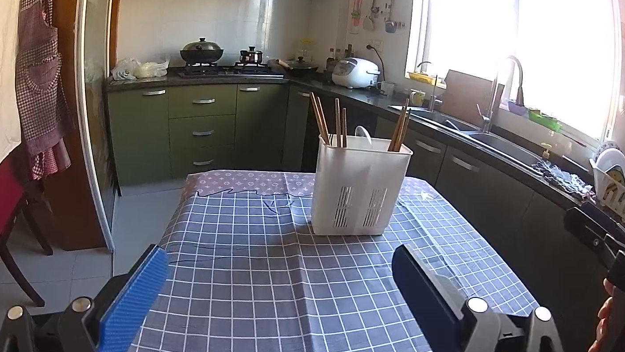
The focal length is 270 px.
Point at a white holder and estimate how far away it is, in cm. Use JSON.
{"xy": [359, 188], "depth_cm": 40.6}
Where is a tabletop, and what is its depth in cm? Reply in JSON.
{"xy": [282, 325], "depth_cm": 28.3}
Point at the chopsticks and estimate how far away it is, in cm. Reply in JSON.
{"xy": [321, 123], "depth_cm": 38.3}
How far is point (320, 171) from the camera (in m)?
0.41
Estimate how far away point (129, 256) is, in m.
1.24
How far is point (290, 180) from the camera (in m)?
0.62
